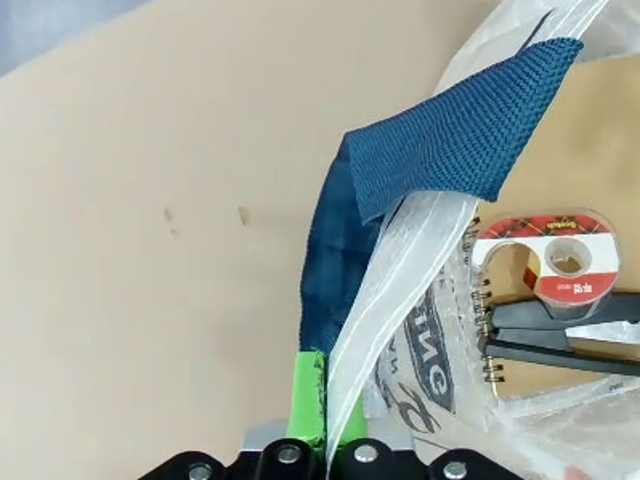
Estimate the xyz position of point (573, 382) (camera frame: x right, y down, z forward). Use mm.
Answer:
(154, 88, 325)

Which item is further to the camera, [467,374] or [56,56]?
[56,56]

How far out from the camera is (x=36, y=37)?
1496mm

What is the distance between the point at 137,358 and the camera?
427mm

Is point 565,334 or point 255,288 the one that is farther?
point 255,288

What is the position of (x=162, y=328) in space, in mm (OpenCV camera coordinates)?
(-118, 67, 424)

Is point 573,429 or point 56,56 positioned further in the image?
point 56,56

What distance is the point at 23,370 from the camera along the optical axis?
0.443 metres

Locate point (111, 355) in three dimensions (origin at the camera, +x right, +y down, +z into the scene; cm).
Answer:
(-16.3, 9.1, 43.0)

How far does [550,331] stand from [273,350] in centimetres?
19.4

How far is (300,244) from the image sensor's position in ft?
1.343

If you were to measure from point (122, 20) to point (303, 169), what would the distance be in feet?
0.655

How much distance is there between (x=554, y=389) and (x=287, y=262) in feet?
0.654

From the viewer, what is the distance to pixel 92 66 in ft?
1.434

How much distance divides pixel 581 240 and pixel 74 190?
36.9cm

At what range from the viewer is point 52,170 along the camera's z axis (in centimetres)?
44.1

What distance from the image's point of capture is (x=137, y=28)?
16.99 inches

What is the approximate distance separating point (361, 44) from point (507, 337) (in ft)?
0.751

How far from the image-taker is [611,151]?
0.306 meters

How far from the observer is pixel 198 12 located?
424mm

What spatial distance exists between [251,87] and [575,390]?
306 mm
